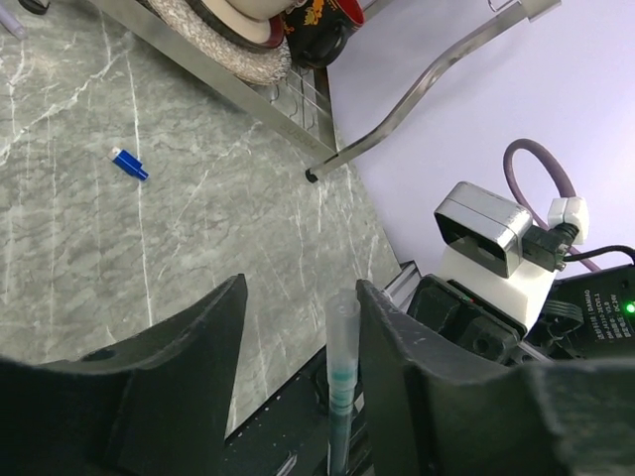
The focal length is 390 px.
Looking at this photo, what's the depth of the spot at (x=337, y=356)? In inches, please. 5.4
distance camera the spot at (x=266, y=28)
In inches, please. 21.6
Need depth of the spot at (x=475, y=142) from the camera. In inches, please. 26.0
